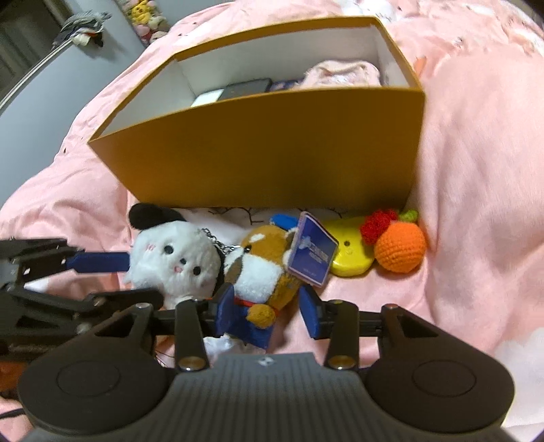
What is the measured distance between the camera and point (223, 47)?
11.32 inches

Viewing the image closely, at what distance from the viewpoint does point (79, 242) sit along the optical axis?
234mm

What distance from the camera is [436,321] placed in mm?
135

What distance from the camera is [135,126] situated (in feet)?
0.562

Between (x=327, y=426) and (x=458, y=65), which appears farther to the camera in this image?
(x=458, y=65)

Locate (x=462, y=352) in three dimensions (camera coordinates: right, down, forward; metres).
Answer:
(0.053, 0.034, 0.048)

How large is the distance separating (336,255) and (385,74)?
0.205 m

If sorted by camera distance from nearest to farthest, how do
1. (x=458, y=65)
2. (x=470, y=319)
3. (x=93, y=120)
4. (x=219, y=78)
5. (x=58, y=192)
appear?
(x=470, y=319) → (x=458, y=65) → (x=58, y=192) → (x=219, y=78) → (x=93, y=120)

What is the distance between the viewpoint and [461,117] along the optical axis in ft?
0.456

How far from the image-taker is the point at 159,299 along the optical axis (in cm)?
16.1

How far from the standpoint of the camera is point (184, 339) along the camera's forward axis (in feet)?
0.221

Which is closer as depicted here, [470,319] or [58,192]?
[470,319]

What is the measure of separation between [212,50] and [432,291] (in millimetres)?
388

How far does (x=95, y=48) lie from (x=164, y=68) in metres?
1.690

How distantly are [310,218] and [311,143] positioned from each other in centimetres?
5.0

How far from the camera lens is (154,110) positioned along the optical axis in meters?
0.294

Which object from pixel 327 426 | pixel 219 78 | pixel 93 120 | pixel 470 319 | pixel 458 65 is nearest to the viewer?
pixel 327 426

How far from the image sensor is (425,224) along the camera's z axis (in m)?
0.168

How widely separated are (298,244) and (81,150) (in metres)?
0.391

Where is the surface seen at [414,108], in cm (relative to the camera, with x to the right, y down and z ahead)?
(8.3, -6.8, 11.5)

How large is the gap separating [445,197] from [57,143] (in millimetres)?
1695

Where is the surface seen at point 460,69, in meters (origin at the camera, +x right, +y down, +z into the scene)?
(0.184, -0.154, 0.154)

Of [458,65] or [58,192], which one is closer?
[458,65]
